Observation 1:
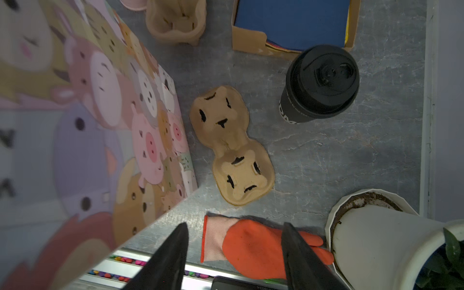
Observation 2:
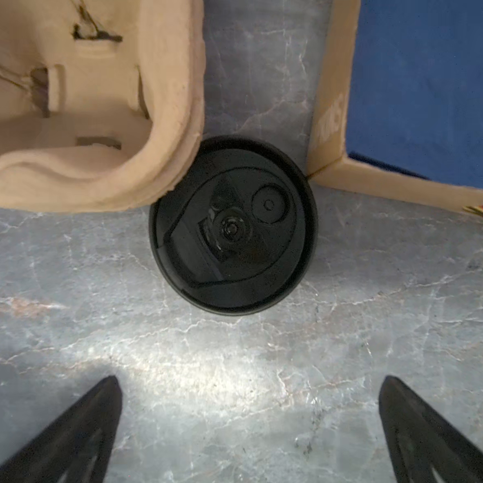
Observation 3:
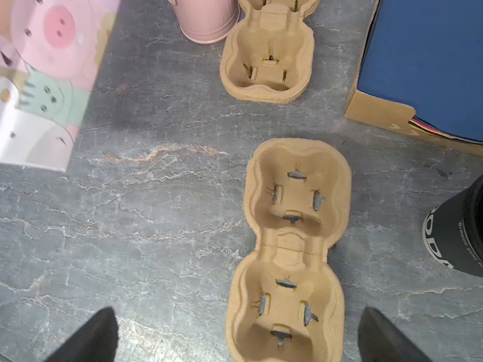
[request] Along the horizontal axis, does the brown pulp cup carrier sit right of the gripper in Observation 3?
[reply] Yep
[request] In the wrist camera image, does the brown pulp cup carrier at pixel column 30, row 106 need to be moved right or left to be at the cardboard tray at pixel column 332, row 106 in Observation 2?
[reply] right
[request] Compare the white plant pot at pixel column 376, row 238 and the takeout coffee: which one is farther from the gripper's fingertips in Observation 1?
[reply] white plant pot
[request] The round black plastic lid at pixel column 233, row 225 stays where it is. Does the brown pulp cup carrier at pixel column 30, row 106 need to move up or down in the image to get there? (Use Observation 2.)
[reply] down
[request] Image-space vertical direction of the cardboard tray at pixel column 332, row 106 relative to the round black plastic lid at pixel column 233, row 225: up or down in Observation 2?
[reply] up
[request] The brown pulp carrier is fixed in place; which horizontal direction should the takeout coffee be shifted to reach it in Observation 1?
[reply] left
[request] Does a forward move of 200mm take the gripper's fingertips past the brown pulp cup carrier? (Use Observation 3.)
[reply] Yep
